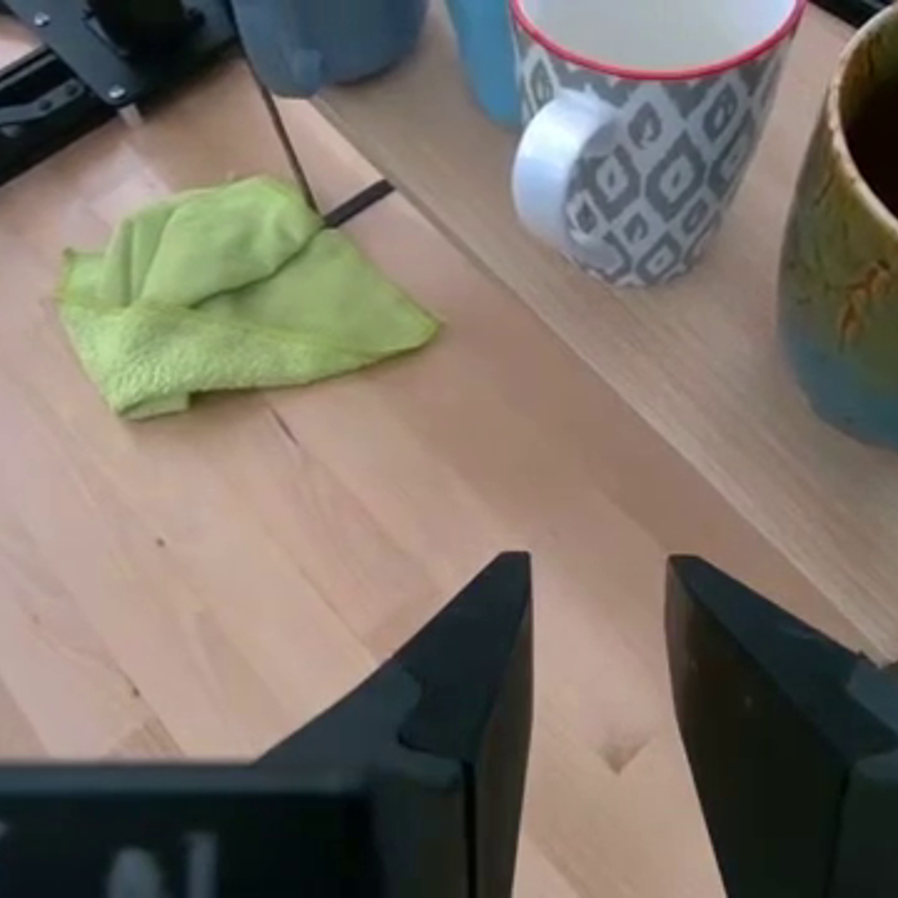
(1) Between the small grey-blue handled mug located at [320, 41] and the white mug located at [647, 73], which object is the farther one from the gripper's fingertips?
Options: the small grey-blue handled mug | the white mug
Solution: the small grey-blue handled mug
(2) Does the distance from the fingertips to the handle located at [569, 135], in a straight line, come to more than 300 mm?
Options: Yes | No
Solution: No
